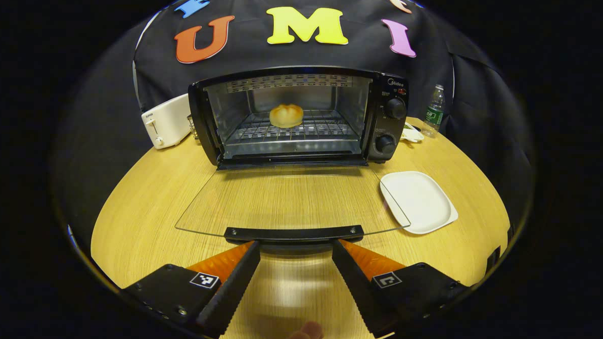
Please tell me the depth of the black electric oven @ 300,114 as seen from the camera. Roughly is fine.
29 centimeters
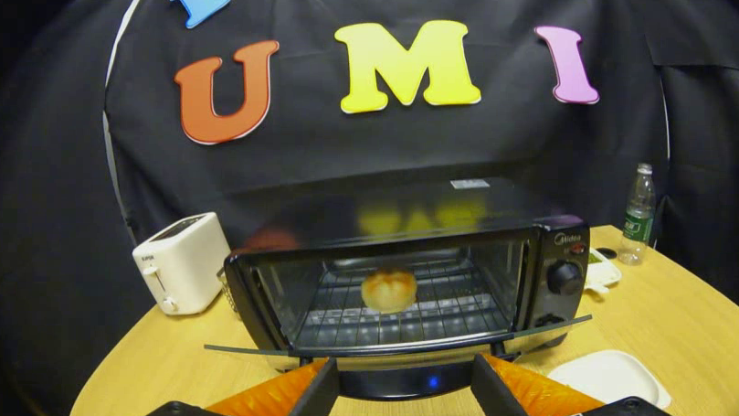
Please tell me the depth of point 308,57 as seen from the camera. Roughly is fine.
61 centimeters
